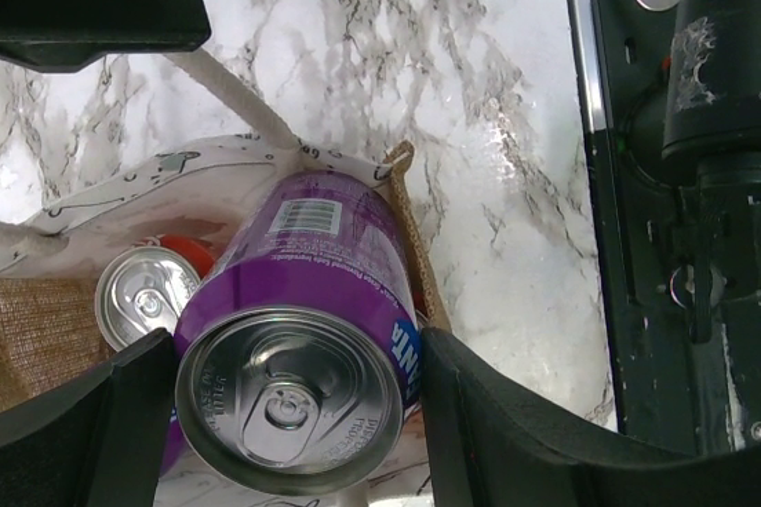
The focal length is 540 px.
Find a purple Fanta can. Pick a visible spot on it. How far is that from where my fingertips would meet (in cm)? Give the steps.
Where the fingertips would meet: at (298, 341), depth ≈ 14.9 cm
Purple Fanta can: at (299, 349), depth ≈ 12.5 cm
Forward = object depth − fingertip depth = 12.5 − 14.9 = -2.4 cm
Right of the fingertips ≈ 0.1 cm
Down from the fingertips ≈ -0.1 cm
Total distance = √(forward² + right² + down²) = √((-2.4)² + 0.1² + (-0.1)²) = 2.4 cm
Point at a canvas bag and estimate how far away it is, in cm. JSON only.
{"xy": [14, 309], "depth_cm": 25.8}
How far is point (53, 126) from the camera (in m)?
0.37
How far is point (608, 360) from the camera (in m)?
0.34
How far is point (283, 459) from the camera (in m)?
0.13
